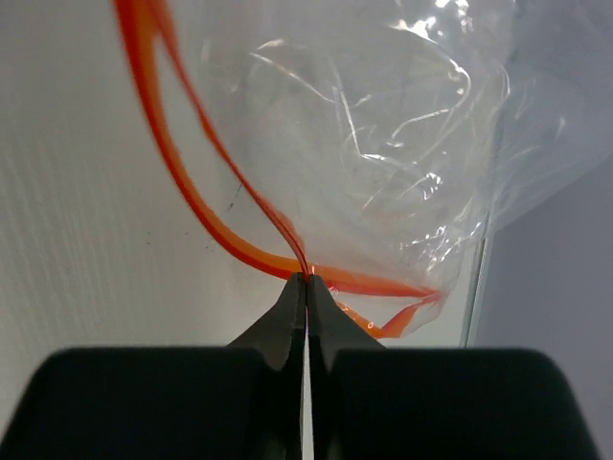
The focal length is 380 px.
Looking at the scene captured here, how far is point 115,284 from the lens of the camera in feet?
0.512

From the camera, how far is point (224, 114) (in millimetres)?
156

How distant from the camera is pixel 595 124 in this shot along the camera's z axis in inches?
10.63

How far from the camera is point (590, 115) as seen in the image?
27.0cm

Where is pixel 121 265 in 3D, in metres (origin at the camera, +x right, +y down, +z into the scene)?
(-0.079, 0.013, 0.155)

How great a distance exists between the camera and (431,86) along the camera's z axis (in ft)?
0.686

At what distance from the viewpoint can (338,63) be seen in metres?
0.175

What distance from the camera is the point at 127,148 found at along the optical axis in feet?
0.469

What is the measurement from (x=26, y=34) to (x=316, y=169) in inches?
4.69

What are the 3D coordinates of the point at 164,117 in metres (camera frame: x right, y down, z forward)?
(-0.057, -0.046, 0.146)

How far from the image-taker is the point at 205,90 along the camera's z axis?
0.490ft

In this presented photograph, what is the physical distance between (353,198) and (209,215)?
79 mm

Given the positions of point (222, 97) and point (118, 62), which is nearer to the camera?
point (118, 62)

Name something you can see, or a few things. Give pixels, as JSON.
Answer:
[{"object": "crinkled clear zip-top bag", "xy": [383, 144]}]

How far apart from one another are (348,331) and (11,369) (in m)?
0.143

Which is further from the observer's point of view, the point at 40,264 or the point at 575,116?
the point at 575,116

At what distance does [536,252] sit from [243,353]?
0.311m

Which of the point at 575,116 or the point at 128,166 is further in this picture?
the point at 575,116
